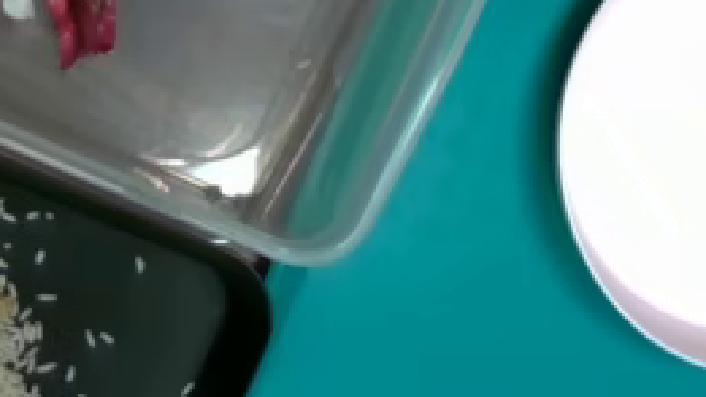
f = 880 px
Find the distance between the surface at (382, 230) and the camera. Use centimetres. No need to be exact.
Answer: I'd estimate 35 cm.
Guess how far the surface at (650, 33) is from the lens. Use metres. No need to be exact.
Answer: Approximately 0.38 m.
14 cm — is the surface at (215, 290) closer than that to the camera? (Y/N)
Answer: N
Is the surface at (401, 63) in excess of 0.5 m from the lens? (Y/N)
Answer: N
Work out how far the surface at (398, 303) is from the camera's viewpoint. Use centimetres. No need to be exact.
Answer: The depth is 35 cm.
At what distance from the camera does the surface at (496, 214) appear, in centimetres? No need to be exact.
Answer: 36 cm from the camera.
